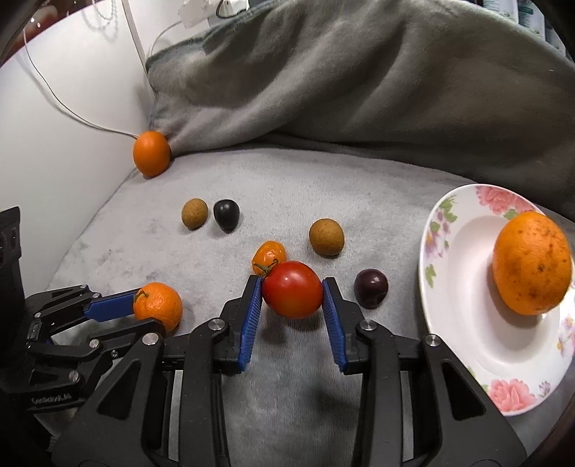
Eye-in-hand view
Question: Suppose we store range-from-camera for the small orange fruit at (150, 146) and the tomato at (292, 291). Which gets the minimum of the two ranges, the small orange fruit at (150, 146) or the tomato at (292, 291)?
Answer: the tomato

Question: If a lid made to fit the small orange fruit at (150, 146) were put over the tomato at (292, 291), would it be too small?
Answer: no

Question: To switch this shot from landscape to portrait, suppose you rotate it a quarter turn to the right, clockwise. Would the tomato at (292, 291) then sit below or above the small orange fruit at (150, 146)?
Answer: below

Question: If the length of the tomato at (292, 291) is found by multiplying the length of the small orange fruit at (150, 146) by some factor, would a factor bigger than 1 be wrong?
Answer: yes

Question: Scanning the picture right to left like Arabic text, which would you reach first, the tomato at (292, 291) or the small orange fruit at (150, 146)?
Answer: the tomato

